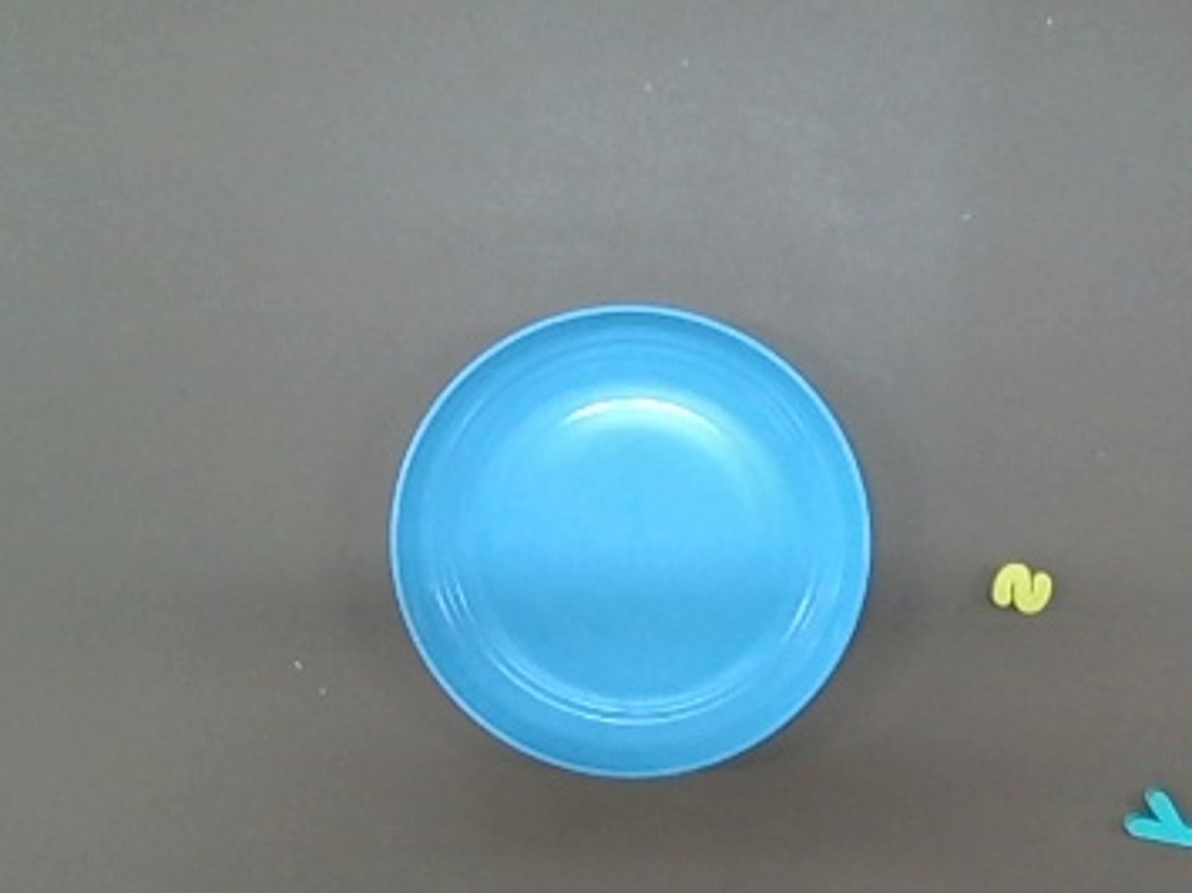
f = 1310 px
The blue plate at (x=629, y=498) measures 0.196 m across.
The image puts the blue plate at (x=629, y=498) at a depth of 0.555 m.
